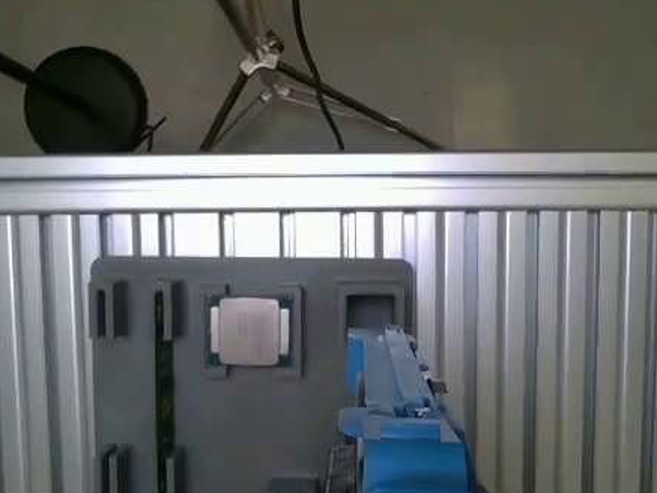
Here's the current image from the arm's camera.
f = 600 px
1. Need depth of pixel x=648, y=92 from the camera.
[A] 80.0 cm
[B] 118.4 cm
B
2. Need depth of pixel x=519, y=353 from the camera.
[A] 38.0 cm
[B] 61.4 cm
A
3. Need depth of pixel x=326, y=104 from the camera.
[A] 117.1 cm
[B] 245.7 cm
A
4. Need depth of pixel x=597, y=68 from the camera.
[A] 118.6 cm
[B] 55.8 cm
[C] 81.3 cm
A
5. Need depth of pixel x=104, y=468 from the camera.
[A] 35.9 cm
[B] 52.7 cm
A
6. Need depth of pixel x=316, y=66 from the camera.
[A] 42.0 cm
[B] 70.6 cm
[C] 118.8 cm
C
